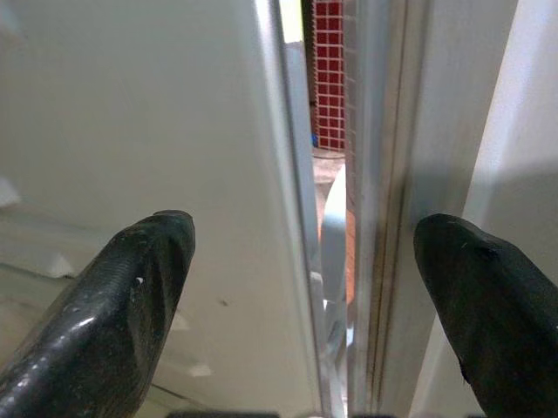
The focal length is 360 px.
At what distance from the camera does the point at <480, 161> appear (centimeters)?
10.5 cm
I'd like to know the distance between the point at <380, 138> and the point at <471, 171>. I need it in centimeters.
3.2 cm
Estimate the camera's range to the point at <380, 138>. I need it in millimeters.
98 mm
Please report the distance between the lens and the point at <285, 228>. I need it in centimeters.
20.5 cm
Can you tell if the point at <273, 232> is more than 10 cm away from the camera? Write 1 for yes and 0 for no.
1
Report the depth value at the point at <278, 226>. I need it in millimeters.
206 mm
